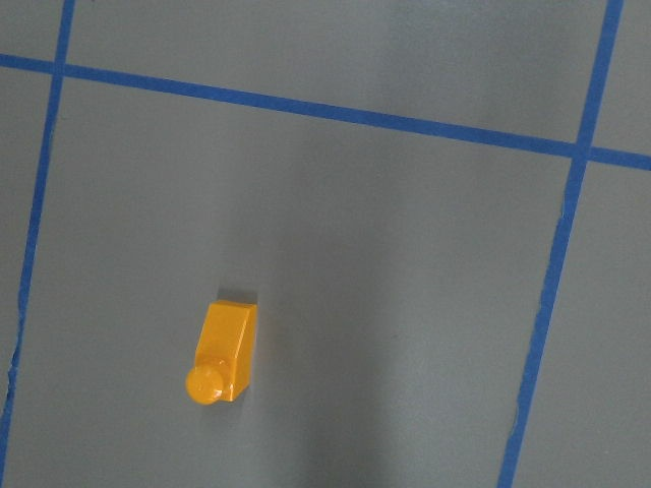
[INFO] the spot at pixel (533, 368) depth from viewpoint: 334 millimetres
[INFO] the spot at pixel (507, 149) distance to camera: 330 millimetres
[INFO] distance the spot at pixel (558, 50) to the spot at pixel (62, 349): 441 millimetres
[INFO] the spot at pixel (475, 118) camera distance: 332 millimetres
[INFO] the spot at pixel (82, 28)–the spot at pixel (475, 118) distance: 313 millimetres
[INFO] the spot at pixel (558, 50) distance to camera: 322 millimetres
[INFO] depth to the spot at pixel (62, 349): 387 millimetres
[INFO] the spot at pixel (152, 64) camera distance: 365 millimetres
